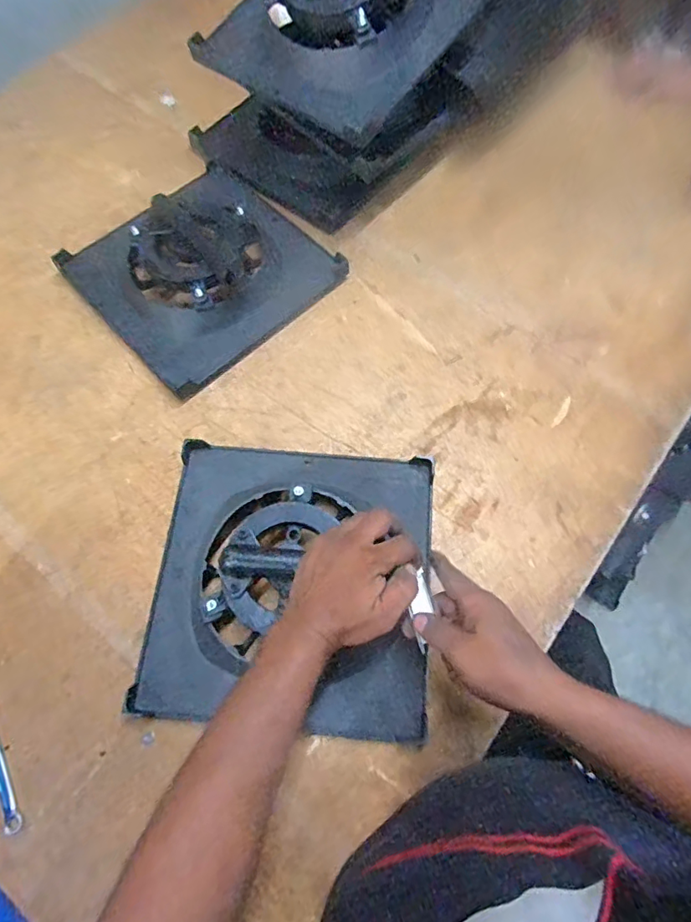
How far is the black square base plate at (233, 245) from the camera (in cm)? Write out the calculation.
Edge pixels: (115, 333), (278, 211)
True size ≈ 27.8 cm
Size in pixels = √((278 - 115)² + (333 - 211)²) = 204 px
Focal length ≈ 510 px
Distance = focal length × true size / size in pixels = 510 × 27.8 / 204 = 69.5 cm
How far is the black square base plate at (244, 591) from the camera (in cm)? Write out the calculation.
Edge pixels: (126, 692), (426, 692)
True size ≈ 30.7 cm
Size in pixels = 426 - 126 = 300 px
Distance = focal length × true size / size in pixels = 510 × 30.7 / 300 = 52.2 cm
